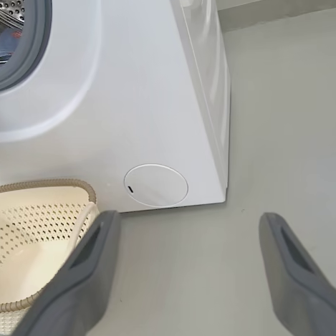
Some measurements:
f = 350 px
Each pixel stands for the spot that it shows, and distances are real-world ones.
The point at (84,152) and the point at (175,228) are 19.7cm apart.
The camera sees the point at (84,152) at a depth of 54.4cm.
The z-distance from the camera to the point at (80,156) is 55.1cm.
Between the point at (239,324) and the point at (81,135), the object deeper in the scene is the point at (81,135).
